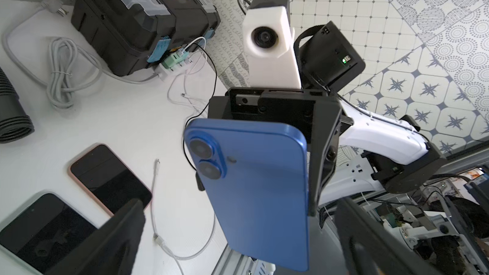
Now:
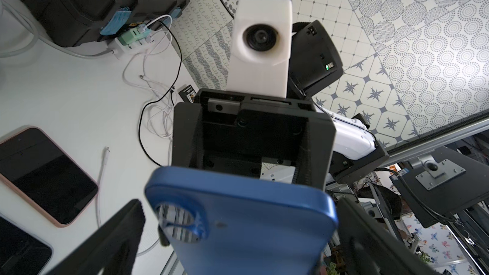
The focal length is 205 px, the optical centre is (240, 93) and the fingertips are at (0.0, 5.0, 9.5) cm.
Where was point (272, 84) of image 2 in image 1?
[285, 76]
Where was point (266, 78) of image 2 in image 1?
[279, 71]
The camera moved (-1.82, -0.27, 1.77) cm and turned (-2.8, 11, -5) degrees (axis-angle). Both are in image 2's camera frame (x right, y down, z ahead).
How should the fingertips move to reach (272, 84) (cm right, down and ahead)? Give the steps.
Same point in image 1: (285, 76)
Lens distortion: small
With the camera's turn undone = (285, 76) rotated by (2.8, -11, 5) degrees = (247, 69)
Disparity in x = 247 - 272 = -25 px
Pixels from centre = 247 - 240 = 7 px
Depth = (focal length · move right - pixels from centre · move ahead) / disparity = (205 · (-1.82) - 7 · 1.77) / (-25) = (-373.1 - 12.39) / (-25) = -385.49 / (-25) = 15.4 cm
Right of the camera = (x - centre x) · depth / focal length = (272 - 240) · 15.4 / 205 = 2.4 cm
Down from the camera = (y - centre y) · depth / focal length = (84 - 93) · 15.4 / 205 = -0.7 cm
Offset = (right, down, depth) - fingertips = (2.4, -0.7, 15.4) - (0.0, 5.0, 9.5) = (2.4, -5.7, 5.9) cm
Between the fingers? no
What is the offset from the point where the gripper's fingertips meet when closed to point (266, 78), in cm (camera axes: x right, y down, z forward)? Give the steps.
Same point in image 1: (279, 71)
Lens distortion: small
With the camera's turn undone = (279, 71) rotated by (2.8, -11, 5) degrees = (242, 63)
Disparity in x = 242 - 266 = -24 px
Pixels from centre = 242 - 240 = 2 px
Depth = (focal length · move right - pixels from centre · move ahead) / disparity = (205 · (-1.82) - 2 · 1.77) / (-24) = (-373.1 - 3.54) / (-24) = -376.64 / (-24) = 15.7 cm
Right of the camera = (x - centre x) · depth / focal length = (266 - 240) · 15.7 / 205 = 2.0 cm
Down from the camera = (y - centre y) · depth / focal length = (78 - 93) · 15.7 / 205 = -1.1 cm
Offset = (right, down, depth) - fingertips = (2.0, -1.1, 15.7) - (0.0, 5.0, 9.5) = (2.0, -6.1, 6.2) cm
Between the fingers? no
